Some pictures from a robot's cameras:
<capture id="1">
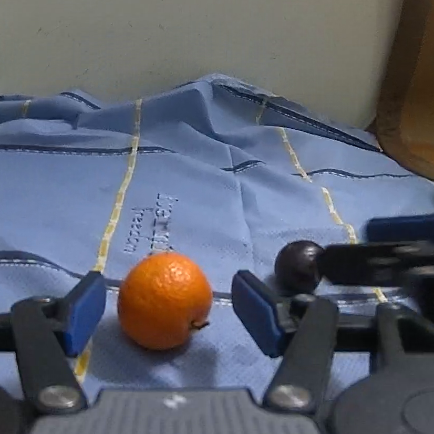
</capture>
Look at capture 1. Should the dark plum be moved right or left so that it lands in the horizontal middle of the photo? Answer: Left
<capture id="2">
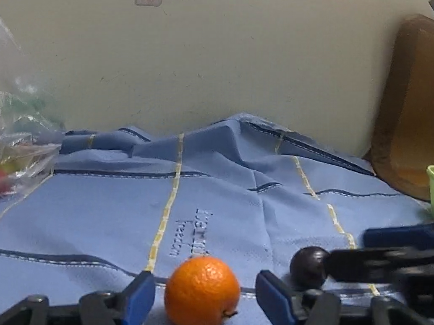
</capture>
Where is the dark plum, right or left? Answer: Right
